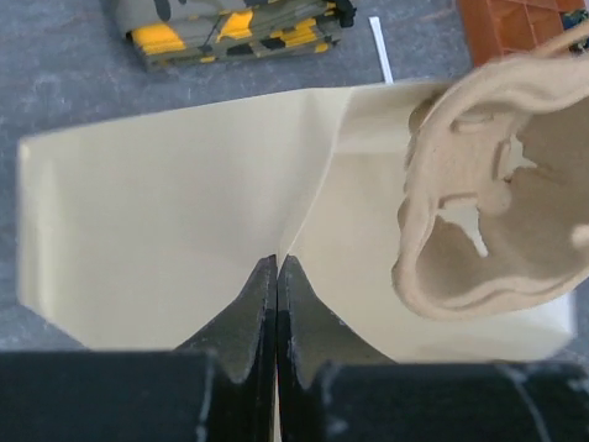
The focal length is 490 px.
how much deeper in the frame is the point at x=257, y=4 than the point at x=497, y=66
Estimated 351 millimetres.

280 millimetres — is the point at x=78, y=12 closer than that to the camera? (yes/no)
No

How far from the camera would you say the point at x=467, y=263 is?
I'd say 215 millimetres.

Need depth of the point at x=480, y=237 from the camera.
Approximately 229 millimetres.

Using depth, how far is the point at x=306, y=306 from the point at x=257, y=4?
About 472 millimetres.

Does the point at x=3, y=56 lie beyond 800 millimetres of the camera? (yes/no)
No

